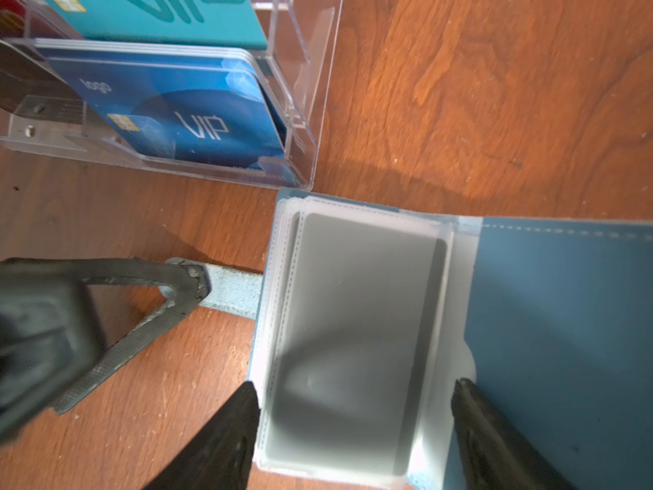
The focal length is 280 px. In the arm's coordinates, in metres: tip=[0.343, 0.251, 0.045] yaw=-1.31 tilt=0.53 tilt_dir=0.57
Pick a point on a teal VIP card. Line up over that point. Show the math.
Teal VIP card: at (204, 23)
Spot straight below the gripper: (355, 388)
Offset right in the picture ≈ -0.051 m
Offset up in the picture ≈ 0.122 m
Picture right, in the arm's axes = (cos(yaw), sin(yaw)) = (cos(-1.31), sin(-1.31)) = (0.258, -0.966)
Picture up, in the arm's axes = (-sin(yaw), cos(yaw)) = (0.966, 0.258)
Move = offset right · picture right + offset up · picture up = -0.051 · (0.258, -0.966) + 0.122 · (0.966, 0.258) = (0.105, 0.081) m
Target = tip + move = (0.343, 0.251) + (0.105, 0.081) = (0.448, 0.332) m
Distance to move = √(0.105² + 0.081²) = 0.133 m
Lined up before moving (within 0.02 m)? 0.133 ≥ 0.02, so no
